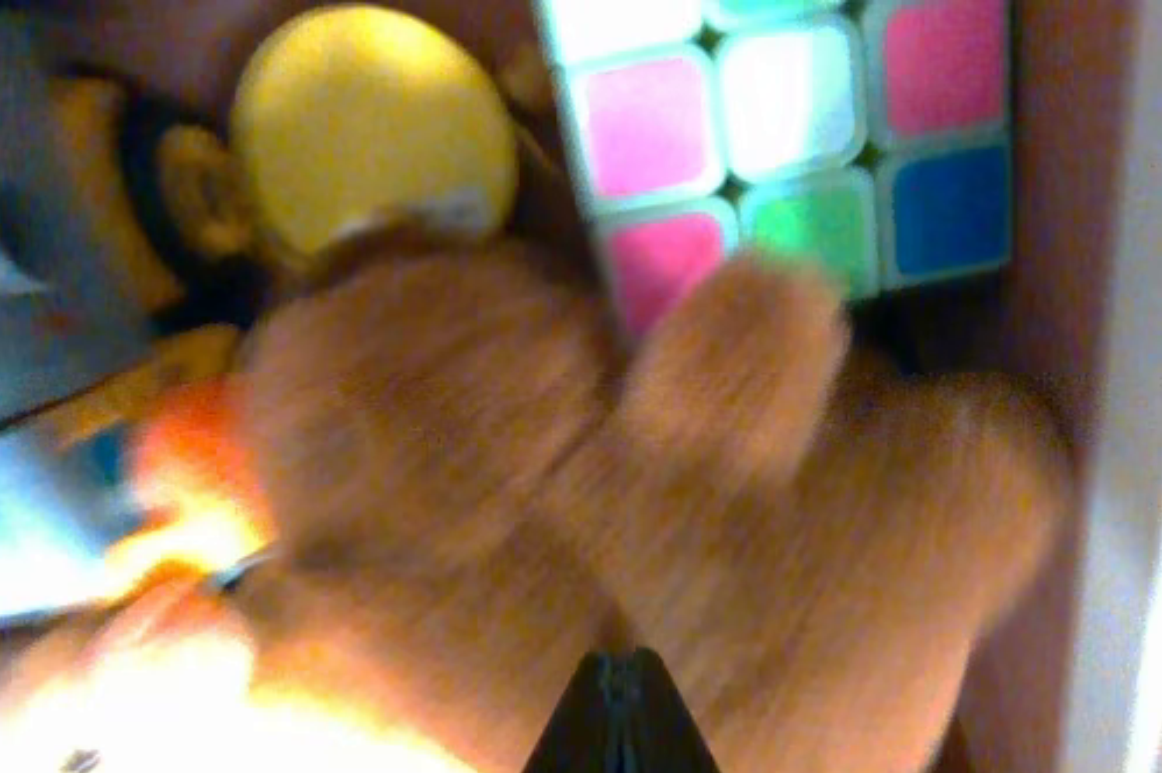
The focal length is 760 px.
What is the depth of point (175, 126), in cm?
12.7
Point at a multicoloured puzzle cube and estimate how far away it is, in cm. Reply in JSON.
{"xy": [790, 124], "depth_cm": 9.5}
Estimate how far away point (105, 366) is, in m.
0.106
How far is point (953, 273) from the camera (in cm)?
10.2
